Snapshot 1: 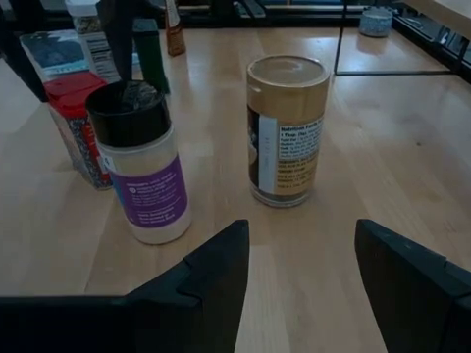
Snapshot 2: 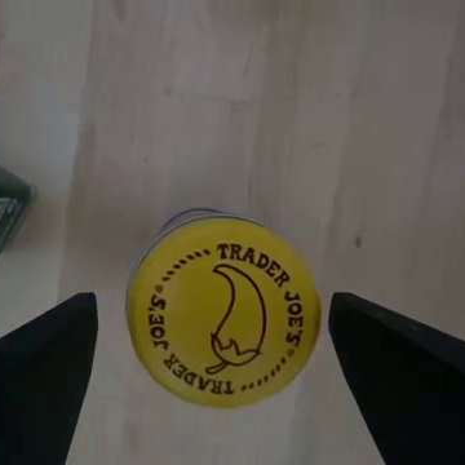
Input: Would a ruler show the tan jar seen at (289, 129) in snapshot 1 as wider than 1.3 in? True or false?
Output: True
